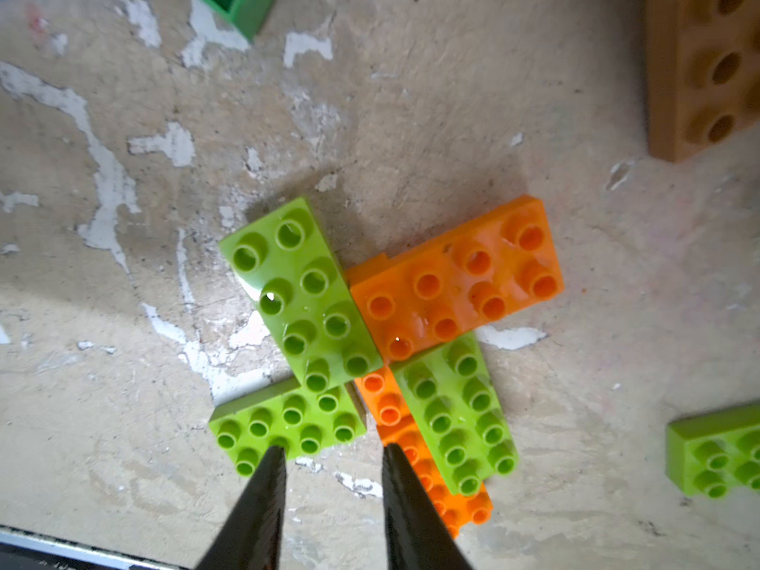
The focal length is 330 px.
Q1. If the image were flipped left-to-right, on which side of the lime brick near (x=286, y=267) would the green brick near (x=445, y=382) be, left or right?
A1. left

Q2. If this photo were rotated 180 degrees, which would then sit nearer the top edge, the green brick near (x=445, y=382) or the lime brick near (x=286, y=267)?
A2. the green brick

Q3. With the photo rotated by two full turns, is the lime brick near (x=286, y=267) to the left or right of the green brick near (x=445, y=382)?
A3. left

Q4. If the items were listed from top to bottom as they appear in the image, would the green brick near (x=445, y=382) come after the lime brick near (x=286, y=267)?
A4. yes

